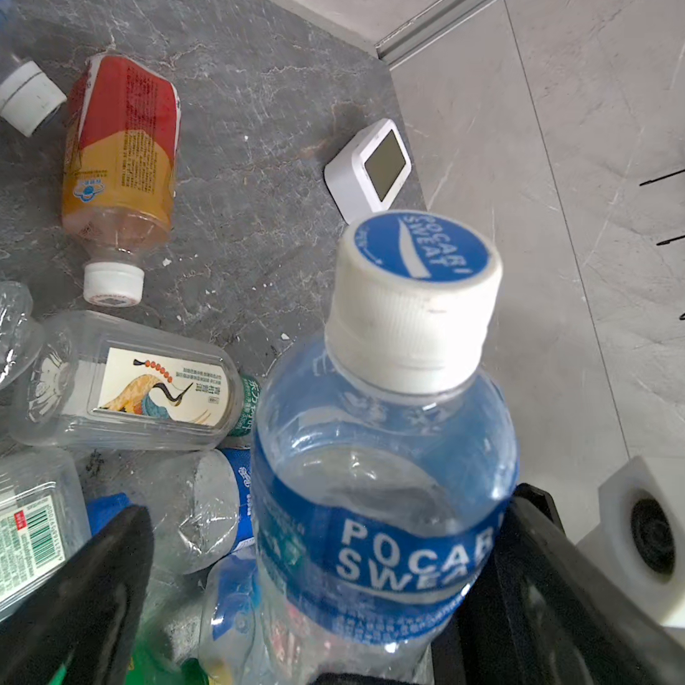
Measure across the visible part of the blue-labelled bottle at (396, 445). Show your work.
Real size ≈ 5.6 cm
Opposite edges: (252, 453), (515, 439)
Apparent size = √((515 − 252)² + (453 − 439)²) = 263 px
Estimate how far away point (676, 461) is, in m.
0.12
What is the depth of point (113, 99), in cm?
23.5
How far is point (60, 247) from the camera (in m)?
0.25
